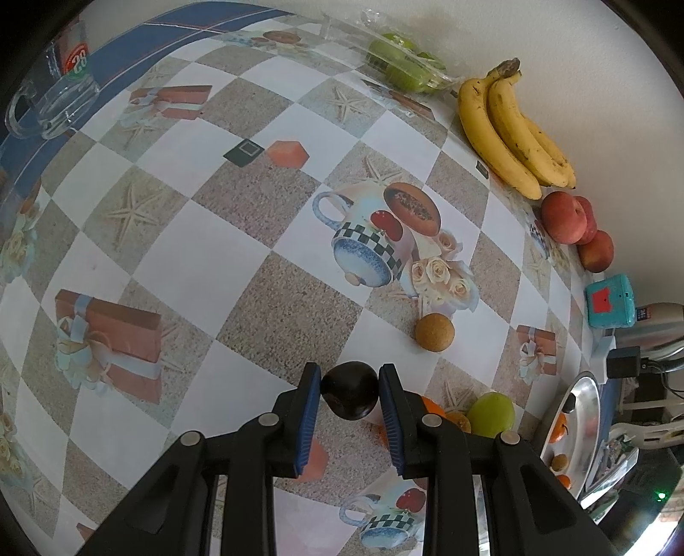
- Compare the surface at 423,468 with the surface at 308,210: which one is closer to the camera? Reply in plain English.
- Measured from the camera, the closer of the surface at 423,468 and the surface at 308,210 is the surface at 423,468.
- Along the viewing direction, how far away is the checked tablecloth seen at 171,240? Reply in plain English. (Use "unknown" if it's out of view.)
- Measured from the camera, the checked tablecloth seen at 171,240 is 13.1 centimeters away.
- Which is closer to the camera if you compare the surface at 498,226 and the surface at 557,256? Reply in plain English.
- Weighing the surface at 498,226 against the surface at 557,256 for camera distance, the nearer is the surface at 498,226.
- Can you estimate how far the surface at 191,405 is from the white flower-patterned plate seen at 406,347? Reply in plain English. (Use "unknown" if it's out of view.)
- unknown
